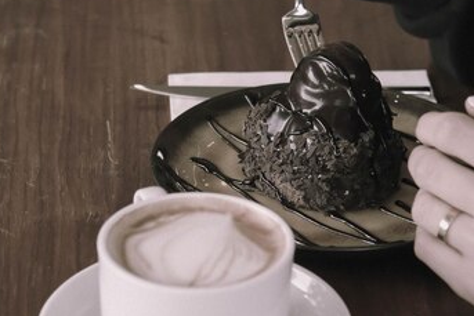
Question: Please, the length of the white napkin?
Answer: 0.179 m

